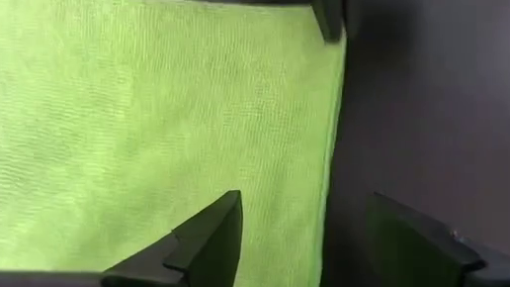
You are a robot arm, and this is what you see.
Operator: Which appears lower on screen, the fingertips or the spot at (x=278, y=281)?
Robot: the spot at (x=278, y=281)
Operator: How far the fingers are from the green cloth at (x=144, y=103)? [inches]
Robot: 3.9 in
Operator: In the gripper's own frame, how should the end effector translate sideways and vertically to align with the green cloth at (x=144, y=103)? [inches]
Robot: left by 2.9 in and up by 1.0 in
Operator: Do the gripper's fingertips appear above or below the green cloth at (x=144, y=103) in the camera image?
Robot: below
